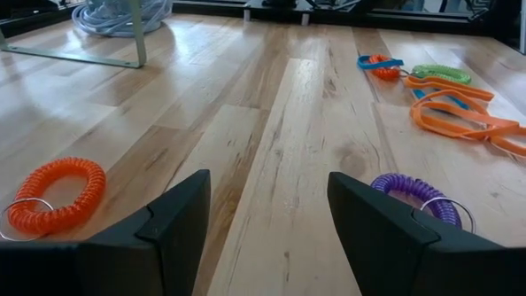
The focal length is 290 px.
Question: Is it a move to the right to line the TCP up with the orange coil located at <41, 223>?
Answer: no

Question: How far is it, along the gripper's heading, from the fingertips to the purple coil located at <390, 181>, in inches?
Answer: 2.1

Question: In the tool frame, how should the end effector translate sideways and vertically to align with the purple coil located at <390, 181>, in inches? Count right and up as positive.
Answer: (3.0, -1.0)

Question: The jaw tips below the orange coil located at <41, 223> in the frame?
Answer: no

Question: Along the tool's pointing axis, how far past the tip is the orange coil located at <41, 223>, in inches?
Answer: 0.8

